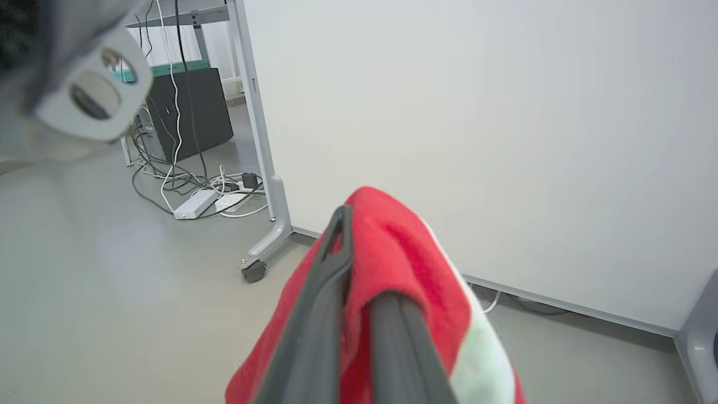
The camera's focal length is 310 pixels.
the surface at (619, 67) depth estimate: 16.7 in
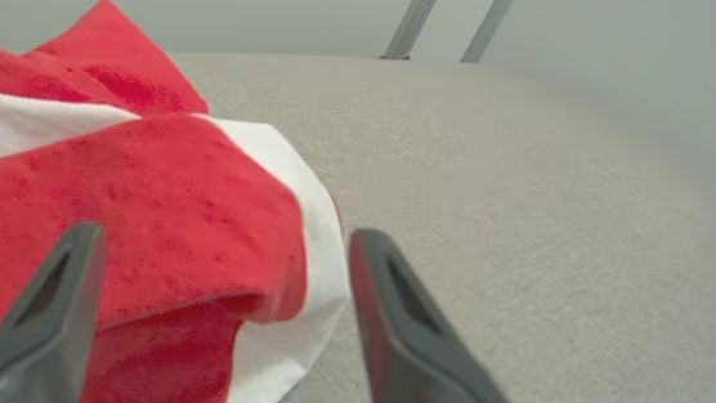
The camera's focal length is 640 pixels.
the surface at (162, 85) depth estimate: 7.9 in
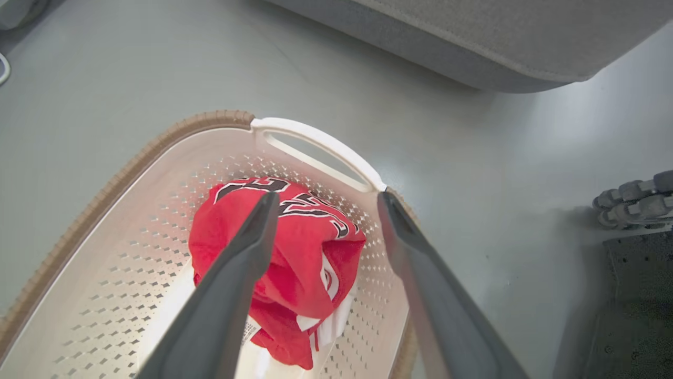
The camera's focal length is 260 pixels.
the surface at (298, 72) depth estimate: 16.2 in
